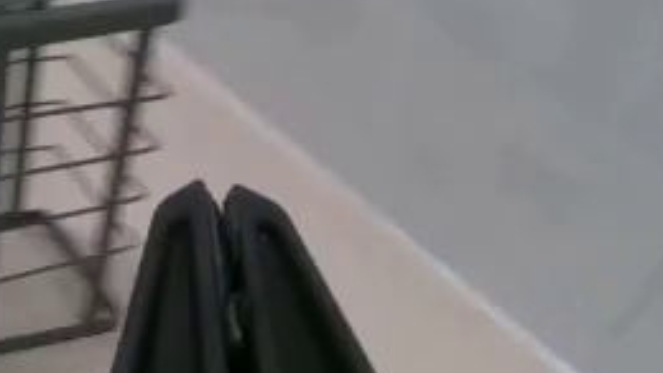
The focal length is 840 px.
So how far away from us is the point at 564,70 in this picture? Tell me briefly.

Roughly 63.6 centimetres.

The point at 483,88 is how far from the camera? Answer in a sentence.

I'd say 67.6 centimetres.

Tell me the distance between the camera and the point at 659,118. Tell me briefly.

60.0 centimetres.

